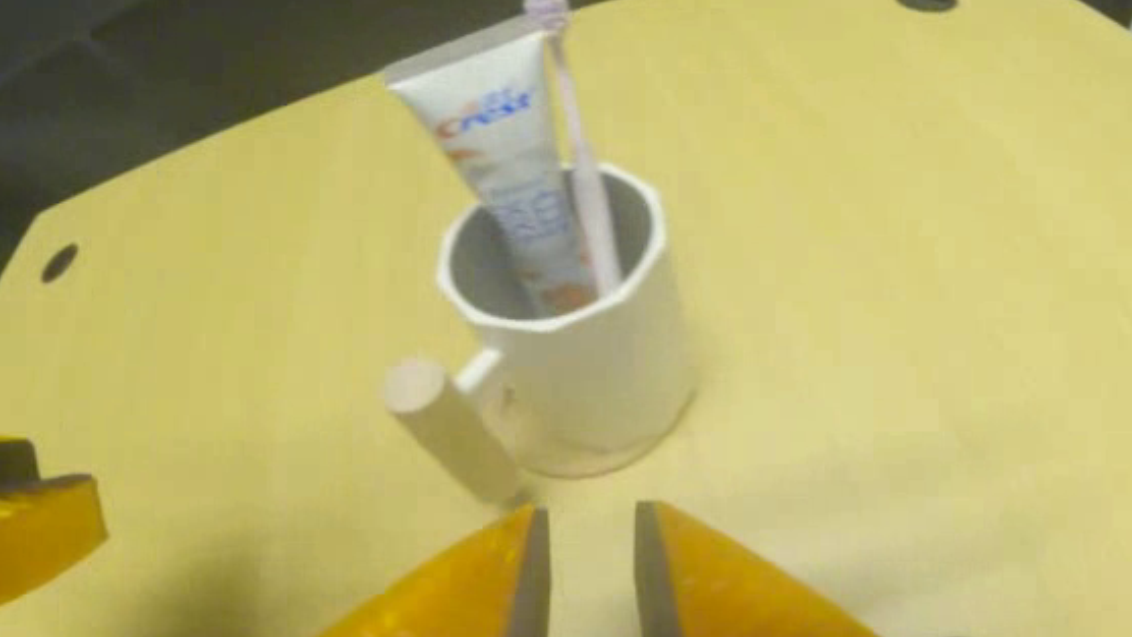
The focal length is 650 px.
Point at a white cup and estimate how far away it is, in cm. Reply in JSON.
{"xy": [575, 379], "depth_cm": 21.7}
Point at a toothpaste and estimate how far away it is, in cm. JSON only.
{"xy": [467, 84], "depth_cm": 16.4}
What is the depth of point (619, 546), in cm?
24.1
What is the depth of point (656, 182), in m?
0.404
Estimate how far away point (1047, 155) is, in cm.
33.3
